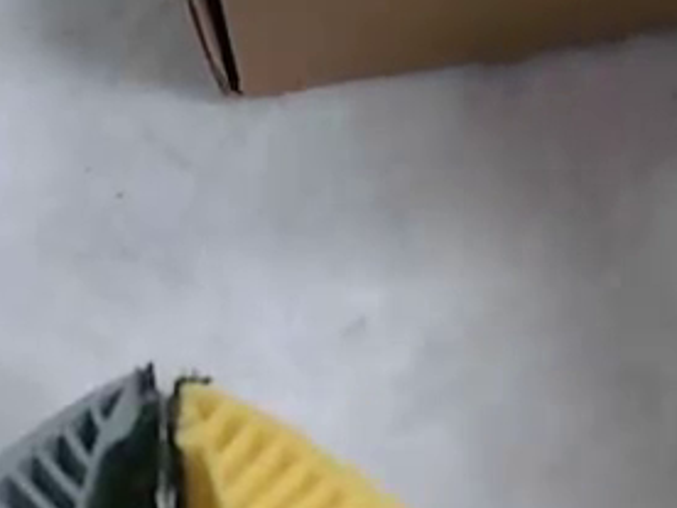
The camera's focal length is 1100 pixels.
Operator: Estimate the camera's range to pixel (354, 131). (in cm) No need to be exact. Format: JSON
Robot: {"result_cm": 20}
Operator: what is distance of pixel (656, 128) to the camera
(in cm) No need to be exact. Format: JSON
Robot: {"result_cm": 19}
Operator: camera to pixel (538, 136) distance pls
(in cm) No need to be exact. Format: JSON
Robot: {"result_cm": 19}
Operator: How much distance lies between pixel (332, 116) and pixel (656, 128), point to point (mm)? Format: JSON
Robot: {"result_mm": 55}
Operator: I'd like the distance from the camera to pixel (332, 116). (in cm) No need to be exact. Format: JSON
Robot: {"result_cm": 20}
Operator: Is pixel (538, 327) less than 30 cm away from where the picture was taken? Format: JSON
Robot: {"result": true}
